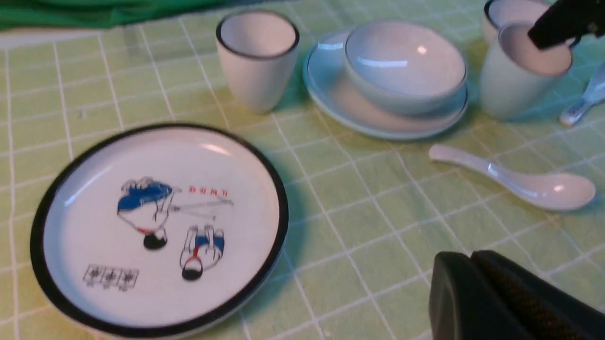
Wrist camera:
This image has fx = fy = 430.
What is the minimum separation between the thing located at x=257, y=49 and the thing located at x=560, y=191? 0.149 m
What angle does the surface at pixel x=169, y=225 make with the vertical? 90 degrees
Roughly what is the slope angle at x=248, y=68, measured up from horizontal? 84 degrees
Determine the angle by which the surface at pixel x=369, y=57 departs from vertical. 46 degrees
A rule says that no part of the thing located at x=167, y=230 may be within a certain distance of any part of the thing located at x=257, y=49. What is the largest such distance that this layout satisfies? 0.042 m
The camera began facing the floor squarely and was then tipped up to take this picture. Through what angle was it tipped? 40 degrees
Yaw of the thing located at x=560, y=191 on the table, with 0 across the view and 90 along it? 16 degrees
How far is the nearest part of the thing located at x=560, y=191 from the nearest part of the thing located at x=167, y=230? 0.159 m
